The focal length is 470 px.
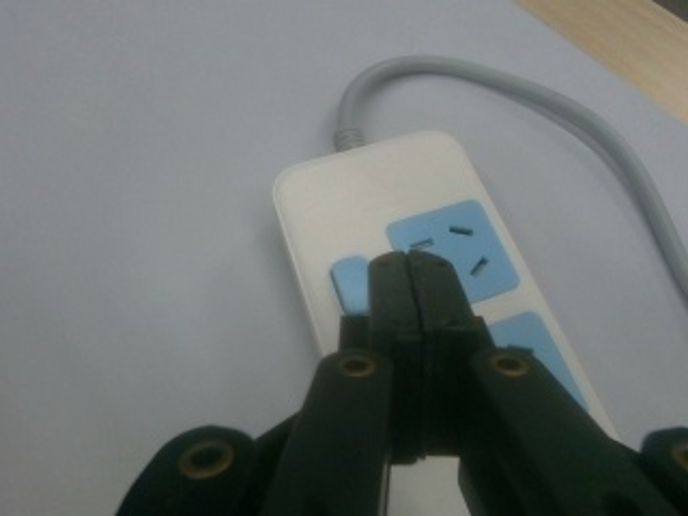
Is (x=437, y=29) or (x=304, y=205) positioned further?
(x=437, y=29)

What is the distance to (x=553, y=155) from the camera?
20.3cm

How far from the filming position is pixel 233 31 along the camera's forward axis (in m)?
0.234

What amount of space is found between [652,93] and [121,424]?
285 millimetres

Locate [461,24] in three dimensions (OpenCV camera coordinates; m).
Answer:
(0.061, -0.122, 0.240)

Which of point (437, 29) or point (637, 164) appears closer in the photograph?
point (637, 164)

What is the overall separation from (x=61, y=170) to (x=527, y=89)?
0.207 meters

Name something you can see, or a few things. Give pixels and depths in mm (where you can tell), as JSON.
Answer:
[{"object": "blue socket", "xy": [454, 250]}, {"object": "small blue switch", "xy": [351, 284], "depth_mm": 145}]

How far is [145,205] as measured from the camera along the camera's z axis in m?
0.191

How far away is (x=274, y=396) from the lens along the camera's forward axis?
159 mm

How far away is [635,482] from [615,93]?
22.6 centimetres

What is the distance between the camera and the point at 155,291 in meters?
0.175

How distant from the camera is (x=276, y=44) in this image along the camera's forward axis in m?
0.231

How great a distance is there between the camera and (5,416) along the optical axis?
0.156 meters

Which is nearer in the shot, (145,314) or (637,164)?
(145,314)

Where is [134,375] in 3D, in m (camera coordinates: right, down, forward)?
(-0.071, 0.040, 0.162)

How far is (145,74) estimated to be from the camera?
220mm

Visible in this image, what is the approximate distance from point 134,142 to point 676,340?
0.758 feet
